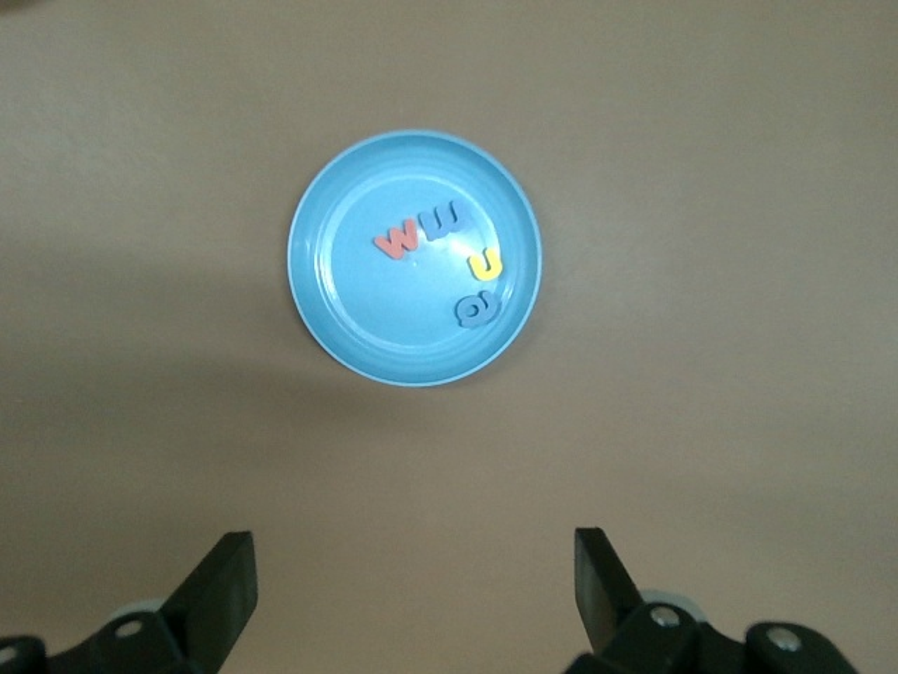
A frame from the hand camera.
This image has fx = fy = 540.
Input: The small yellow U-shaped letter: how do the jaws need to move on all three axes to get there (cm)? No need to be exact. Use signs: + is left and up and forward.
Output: [-4, +8, +28]
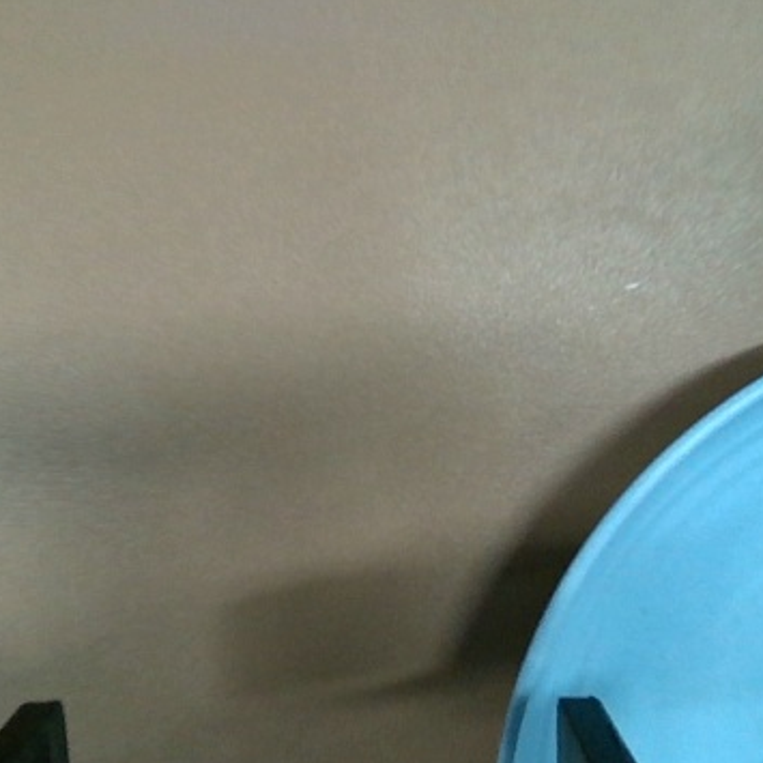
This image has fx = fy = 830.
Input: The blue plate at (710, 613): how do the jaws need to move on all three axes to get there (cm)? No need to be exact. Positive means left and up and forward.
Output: [-8, +2, +0]
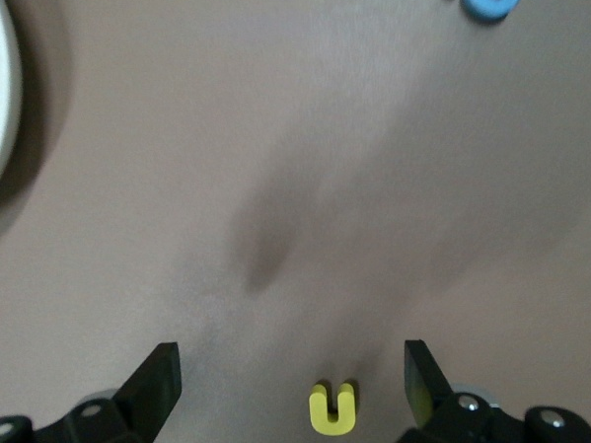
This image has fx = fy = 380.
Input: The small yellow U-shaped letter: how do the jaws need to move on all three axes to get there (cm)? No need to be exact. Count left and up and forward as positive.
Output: [-2, -5, +2]
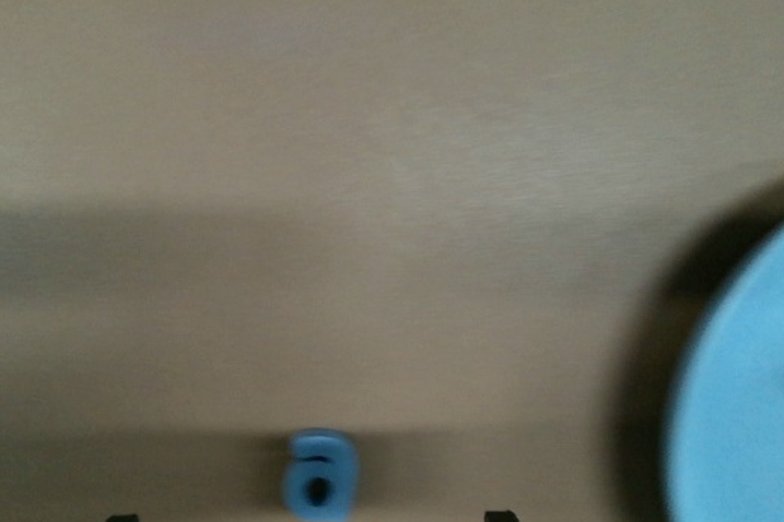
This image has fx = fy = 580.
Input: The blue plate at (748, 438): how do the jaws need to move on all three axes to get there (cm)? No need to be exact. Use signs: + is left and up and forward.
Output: [-16, +0, +6]
